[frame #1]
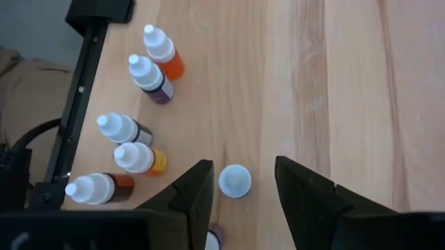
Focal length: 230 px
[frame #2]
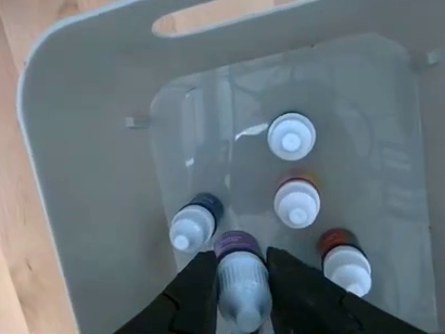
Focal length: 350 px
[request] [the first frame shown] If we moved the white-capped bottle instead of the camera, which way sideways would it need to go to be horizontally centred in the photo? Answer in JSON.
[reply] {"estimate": "right"}
